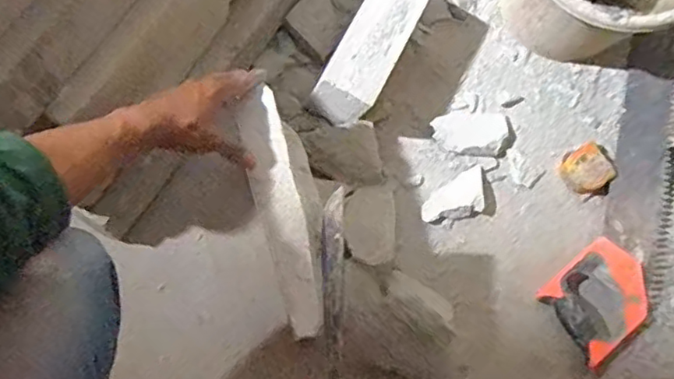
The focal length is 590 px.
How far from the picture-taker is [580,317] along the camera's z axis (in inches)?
31.58

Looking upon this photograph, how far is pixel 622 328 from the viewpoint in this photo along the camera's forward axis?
778 millimetres

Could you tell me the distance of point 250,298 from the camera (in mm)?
806

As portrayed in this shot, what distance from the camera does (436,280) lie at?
2.767 feet

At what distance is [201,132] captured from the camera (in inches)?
22.31

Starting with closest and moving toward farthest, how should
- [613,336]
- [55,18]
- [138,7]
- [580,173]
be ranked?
[55,18], [138,7], [613,336], [580,173]

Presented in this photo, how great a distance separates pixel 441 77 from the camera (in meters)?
0.93

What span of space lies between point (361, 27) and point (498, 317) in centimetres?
43.4

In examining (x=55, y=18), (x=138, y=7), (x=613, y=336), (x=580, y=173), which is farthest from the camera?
(x=580, y=173)

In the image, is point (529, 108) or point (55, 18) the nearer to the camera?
point (55, 18)

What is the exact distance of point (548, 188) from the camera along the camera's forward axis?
0.88 meters

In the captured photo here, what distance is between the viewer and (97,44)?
24.52 inches

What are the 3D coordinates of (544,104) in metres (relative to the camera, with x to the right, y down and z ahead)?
(0.305, -0.125, 0.924)

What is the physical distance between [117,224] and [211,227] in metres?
0.13

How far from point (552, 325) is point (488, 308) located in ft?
0.27

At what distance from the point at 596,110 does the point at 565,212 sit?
168 mm

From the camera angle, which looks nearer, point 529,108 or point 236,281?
point 236,281

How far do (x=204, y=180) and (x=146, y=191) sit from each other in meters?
0.08

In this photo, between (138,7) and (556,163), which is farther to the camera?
(556,163)

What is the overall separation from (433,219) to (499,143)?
151 mm

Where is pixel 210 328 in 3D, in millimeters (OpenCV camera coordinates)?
(-176, 194, 797)

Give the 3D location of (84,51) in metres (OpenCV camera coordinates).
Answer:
(-0.267, -0.145, 0.610)

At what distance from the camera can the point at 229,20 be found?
800 mm
